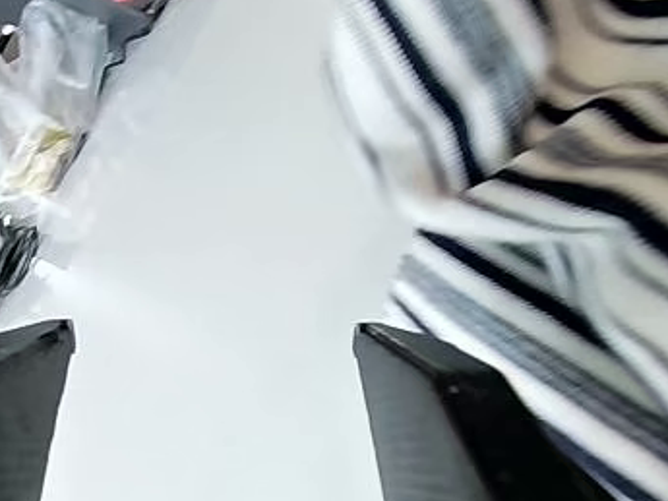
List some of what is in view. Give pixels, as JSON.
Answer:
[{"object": "striped cloth", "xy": [653, 184]}]

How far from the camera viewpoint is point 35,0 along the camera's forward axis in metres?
0.703

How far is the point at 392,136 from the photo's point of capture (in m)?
0.189

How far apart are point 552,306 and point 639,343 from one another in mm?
18

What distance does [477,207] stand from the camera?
0.492ft

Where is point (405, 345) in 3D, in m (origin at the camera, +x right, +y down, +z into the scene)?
(0.010, 0.014, 0.088)

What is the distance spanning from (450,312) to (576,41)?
8.1cm

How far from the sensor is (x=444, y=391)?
2.81 inches

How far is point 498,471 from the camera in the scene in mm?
61

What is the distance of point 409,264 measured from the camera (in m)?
0.154

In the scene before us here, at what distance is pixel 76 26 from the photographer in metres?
0.725

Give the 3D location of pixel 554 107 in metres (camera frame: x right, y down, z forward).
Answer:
(0.053, -0.035, 0.163)

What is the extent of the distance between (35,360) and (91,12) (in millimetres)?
760

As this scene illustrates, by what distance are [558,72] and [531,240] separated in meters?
0.056

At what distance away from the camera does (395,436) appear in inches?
3.41
